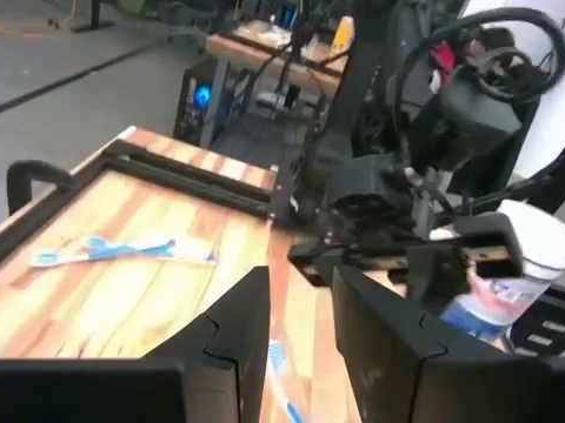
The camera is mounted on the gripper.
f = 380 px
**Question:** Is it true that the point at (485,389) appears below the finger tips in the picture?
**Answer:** Yes.

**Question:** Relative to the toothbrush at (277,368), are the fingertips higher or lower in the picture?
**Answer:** Higher.

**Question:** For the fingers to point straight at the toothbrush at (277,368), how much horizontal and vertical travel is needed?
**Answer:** 0.4 centimeters to the left / 27.2 centimeters down.

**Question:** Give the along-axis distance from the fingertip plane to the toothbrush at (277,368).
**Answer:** About 26.8 centimeters.

